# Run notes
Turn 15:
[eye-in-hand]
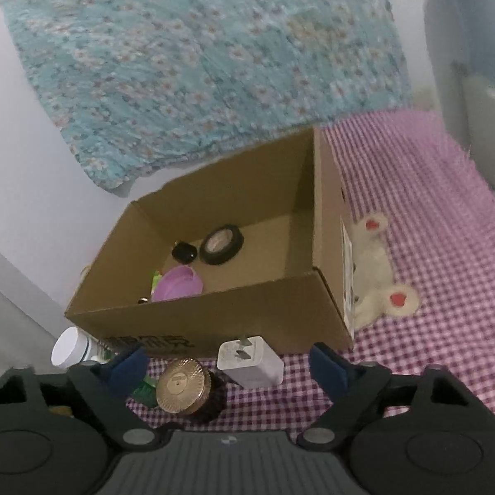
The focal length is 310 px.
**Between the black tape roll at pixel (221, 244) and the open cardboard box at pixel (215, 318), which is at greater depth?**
black tape roll

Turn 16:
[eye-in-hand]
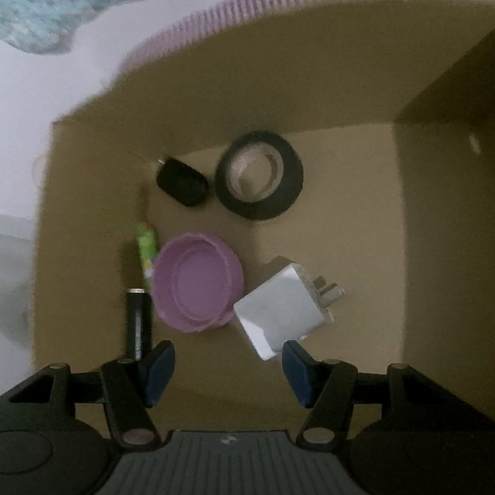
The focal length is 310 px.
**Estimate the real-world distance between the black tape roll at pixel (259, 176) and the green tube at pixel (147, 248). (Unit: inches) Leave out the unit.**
4.3

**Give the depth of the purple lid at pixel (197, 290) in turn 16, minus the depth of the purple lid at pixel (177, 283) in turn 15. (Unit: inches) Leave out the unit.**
-7.2

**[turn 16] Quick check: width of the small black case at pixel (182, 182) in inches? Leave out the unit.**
1.2

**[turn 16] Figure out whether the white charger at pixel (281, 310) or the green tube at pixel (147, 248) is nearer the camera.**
white charger

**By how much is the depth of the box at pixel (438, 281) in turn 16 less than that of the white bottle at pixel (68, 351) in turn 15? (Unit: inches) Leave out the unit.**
5.0

